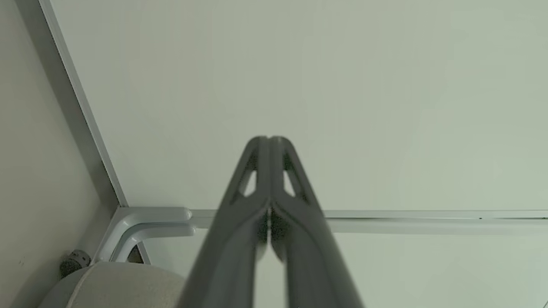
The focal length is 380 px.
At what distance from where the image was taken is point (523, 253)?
3.056 ft

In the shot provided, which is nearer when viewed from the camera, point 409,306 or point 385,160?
point 385,160

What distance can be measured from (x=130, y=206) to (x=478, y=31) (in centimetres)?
83.2

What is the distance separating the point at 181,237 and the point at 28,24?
2.035 ft

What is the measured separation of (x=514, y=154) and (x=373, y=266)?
0.443 meters

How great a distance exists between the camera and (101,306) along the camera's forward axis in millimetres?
640

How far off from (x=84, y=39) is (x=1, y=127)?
0.208 meters

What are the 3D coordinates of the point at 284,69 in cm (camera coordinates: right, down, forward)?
(2.0, -15.4, 67.4)

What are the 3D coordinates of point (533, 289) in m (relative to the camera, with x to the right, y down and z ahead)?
(0.683, 0.358, 1.027)

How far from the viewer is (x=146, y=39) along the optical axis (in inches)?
25.46

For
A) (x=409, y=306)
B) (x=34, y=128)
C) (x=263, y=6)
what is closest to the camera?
(x=263, y=6)

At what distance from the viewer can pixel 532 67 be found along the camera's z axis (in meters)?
0.639

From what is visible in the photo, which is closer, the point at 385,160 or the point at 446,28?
the point at 446,28

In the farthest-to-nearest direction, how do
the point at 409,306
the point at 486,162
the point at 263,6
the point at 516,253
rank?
the point at 409,306 → the point at 516,253 → the point at 486,162 → the point at 263,6

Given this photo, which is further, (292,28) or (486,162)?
(486,162)

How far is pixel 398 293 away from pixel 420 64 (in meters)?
0.688

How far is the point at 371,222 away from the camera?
0.914 meters

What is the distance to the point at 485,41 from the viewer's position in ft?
2.017

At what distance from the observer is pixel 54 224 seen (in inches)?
30.08

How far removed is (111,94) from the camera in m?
0.725

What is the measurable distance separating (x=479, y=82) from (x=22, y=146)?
83.0 cm

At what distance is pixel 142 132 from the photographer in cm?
78.3

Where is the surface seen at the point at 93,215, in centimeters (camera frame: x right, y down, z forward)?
(-44.2, 15.1, 91.3)
